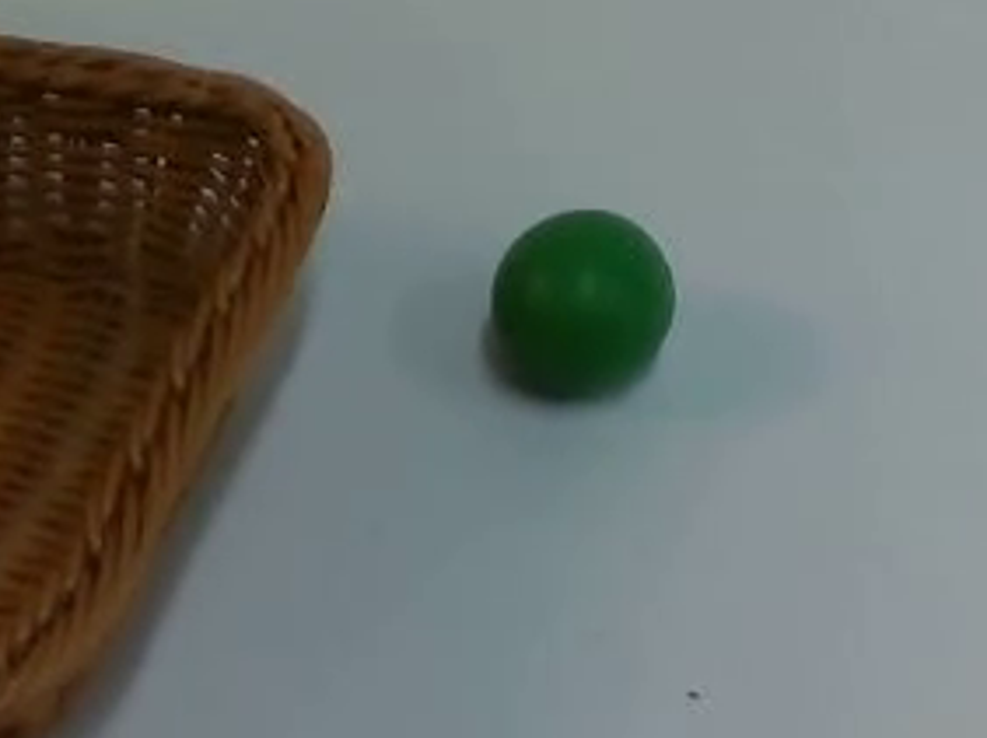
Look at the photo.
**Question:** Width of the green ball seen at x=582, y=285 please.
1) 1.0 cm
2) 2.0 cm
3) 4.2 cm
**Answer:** 3

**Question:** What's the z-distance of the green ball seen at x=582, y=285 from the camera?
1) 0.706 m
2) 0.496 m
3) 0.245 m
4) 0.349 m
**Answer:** 2

